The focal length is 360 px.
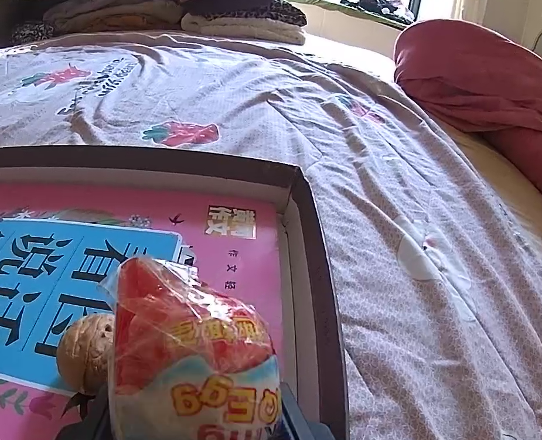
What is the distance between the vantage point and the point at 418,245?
23.8 centimetres

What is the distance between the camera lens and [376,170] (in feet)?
1.118

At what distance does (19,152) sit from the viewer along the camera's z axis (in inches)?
9.04

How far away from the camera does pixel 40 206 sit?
0.212 metres

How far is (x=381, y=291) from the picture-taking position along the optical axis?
0.680ft

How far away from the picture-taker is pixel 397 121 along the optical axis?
0.505m

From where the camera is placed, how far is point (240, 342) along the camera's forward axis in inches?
3.39

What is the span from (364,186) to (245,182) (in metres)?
0.117

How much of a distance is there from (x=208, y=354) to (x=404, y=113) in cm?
52.3

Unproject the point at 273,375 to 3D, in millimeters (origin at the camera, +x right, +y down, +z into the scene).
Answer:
(2, 41, 89)

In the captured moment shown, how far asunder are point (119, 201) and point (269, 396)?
187 millimetres

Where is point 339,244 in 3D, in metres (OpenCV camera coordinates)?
(0.046, 0.015, 0.237)

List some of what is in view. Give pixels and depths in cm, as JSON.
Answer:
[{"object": "walnut", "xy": [89, 353], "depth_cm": 10.9}, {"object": "shallow dark tray", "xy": [317, 253], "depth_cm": 18.2}, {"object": "wrapped toy egg", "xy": [194, 394], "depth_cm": 7.4}, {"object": "pink book", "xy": [13, 418], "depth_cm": 9.7}]

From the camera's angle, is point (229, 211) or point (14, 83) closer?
point (229, 211)

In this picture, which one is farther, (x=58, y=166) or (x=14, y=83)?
(x=14, y=83)

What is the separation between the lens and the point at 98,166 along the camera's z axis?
24.0 cm

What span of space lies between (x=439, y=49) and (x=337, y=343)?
0.735m

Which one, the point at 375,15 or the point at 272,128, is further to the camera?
the point at 375,15
